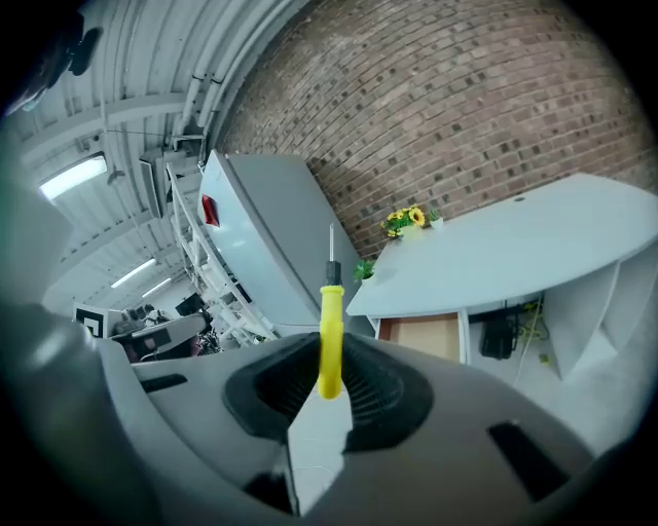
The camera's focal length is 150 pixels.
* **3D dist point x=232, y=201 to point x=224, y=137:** 138.8 centimetres
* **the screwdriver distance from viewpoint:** 10.8 centimetres
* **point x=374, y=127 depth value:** 62.3 centimetres
